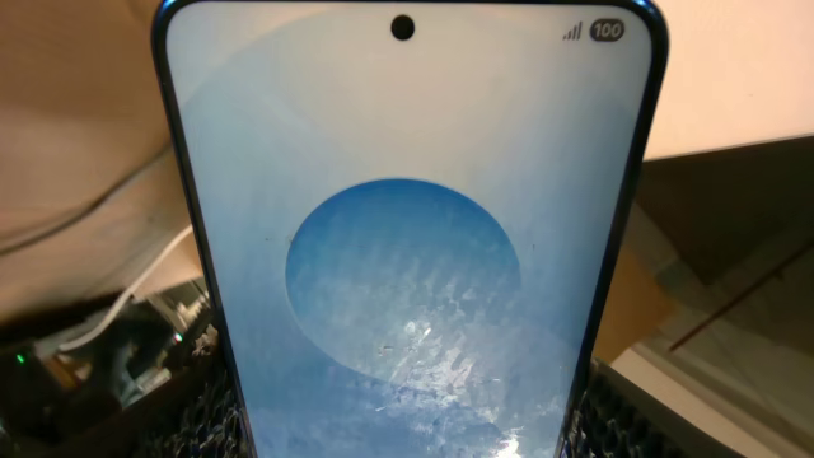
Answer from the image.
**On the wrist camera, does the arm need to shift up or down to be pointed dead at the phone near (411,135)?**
up

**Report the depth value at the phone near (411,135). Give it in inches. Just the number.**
2.6

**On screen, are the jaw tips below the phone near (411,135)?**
yes

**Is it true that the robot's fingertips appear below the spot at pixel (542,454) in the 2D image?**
no

